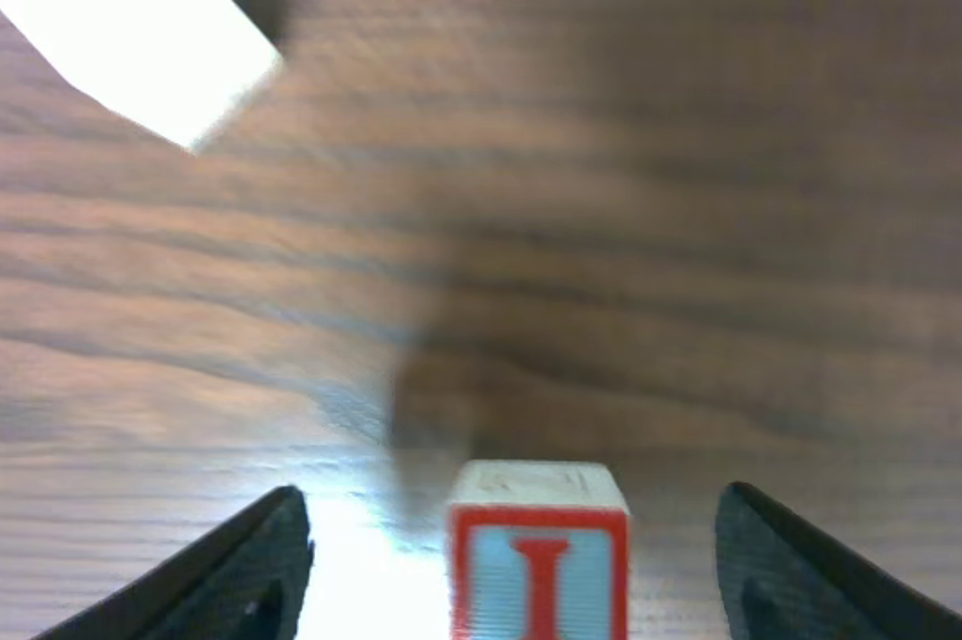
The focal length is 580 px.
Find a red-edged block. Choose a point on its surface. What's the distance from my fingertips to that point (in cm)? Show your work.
Where the fingertips would meet: at (503, 532), depth: about 9.5 cm
Red-edged block: at (539, 512), depth: about 9.3 cm
Ahead = object depth - fingertip depth = 9.3 - 9.5 = -0.2 cm
Right of the fingertips: about 0.6 cm
Down from the fingertips: about -0.4 cm
Total distance = sqrt(ahead^2 + right^2 + down^2) = sqrt((-0.2)^2 + 0.6^2 + (-0.4)^2) = 0.7 cm
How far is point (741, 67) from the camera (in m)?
0.123
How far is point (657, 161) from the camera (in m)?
0.124
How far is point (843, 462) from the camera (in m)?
0.120
